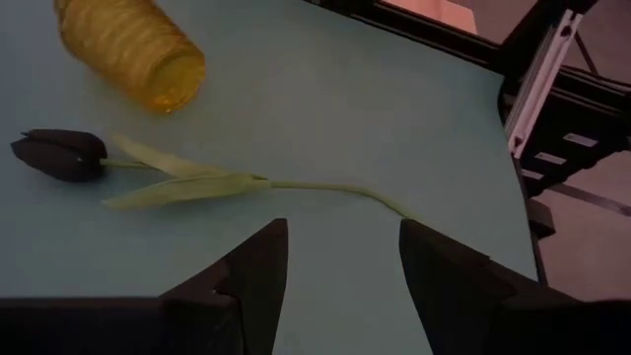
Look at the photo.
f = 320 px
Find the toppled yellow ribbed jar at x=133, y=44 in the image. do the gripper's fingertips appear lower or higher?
Lower.
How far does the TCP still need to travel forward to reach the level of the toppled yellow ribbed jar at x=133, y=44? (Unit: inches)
5.5 in.
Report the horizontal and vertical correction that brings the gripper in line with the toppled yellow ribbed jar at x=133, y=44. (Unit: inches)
Left: 5.4 in / up: 2.7 in.
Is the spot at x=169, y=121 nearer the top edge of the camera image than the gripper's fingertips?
Yes.
